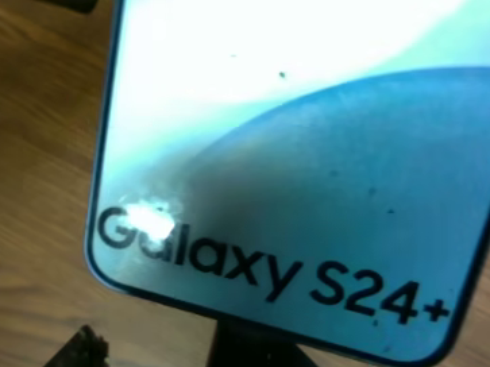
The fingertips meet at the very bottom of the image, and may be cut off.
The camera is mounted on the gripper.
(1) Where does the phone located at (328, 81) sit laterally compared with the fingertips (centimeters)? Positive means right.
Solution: +2.2
